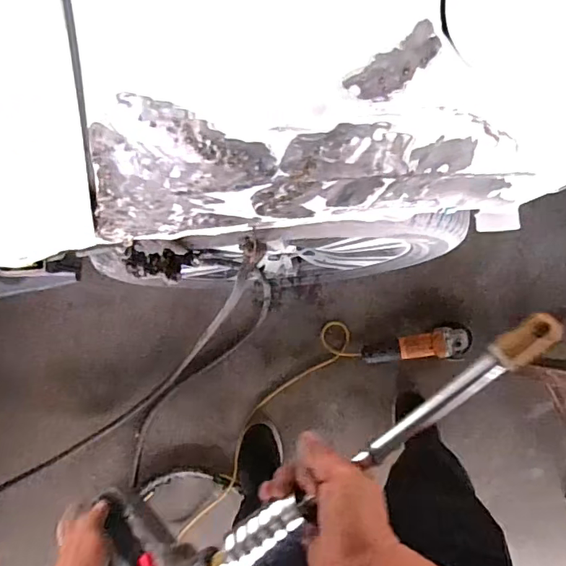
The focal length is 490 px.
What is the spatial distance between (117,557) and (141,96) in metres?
0.502

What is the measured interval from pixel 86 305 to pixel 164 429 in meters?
0.395

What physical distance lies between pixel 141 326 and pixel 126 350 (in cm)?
7.8

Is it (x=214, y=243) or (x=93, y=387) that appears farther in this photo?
(x=93, y=387)

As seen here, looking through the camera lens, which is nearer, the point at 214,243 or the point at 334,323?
the point at 214,243

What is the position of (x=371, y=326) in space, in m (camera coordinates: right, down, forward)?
(0.240, 0.118, 1.303)

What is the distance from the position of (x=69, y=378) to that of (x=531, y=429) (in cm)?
128.3

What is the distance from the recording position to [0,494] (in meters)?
1.268

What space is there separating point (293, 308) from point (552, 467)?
83.1 centimetres

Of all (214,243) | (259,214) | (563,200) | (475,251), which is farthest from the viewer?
(563,200)

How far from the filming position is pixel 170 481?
1291mm

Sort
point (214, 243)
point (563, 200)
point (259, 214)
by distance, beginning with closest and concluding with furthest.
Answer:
point (259, 214) < point (214, 243) < point (563, 200)

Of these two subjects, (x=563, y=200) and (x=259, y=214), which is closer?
(x=259, y=214)

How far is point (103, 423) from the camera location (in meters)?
1.325

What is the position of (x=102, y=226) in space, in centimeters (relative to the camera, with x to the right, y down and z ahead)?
(-17.1, -5.4, 47.3)

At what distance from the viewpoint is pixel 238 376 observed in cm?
132.6

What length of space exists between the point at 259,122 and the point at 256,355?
102.1 centimetres

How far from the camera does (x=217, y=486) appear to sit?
1.271 meters

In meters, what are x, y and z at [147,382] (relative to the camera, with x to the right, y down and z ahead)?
(-0.363, 0.268, 1.330)

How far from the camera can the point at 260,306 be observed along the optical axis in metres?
1.255

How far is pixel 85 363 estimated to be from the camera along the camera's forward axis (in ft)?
4.420

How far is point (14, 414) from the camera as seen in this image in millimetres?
1310

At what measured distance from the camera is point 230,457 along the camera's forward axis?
49.79 inches
